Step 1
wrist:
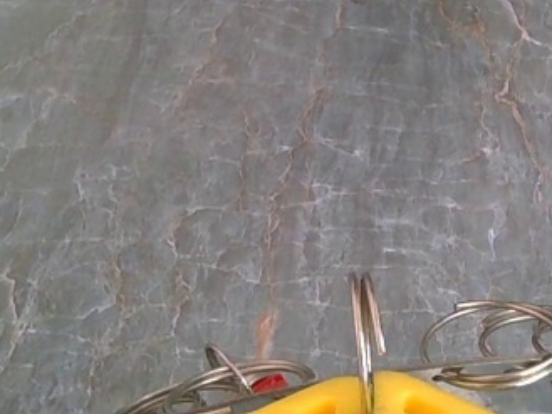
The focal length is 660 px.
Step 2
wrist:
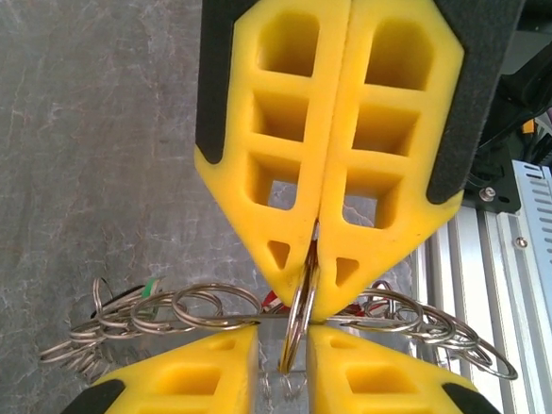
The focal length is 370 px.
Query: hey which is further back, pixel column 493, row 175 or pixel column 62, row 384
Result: pixel column 493, row 175
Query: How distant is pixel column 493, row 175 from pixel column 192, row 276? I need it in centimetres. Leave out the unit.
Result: 29.0
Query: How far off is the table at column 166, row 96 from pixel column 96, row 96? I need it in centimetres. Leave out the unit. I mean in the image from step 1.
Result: 3.0
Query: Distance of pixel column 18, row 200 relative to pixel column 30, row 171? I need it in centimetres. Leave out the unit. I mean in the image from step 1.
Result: 1.4
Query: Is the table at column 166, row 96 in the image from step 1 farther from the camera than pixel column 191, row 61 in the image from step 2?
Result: no
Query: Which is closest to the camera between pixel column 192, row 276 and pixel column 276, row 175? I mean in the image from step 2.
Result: pixel column 276, row 175
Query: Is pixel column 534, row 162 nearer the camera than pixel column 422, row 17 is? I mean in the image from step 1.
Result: yes
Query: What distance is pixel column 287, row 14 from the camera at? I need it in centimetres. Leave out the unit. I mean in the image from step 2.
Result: 6.3
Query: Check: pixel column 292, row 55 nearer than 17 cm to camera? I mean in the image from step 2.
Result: yes
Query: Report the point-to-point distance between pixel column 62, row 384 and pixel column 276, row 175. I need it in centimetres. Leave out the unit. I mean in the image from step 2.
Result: 22.7
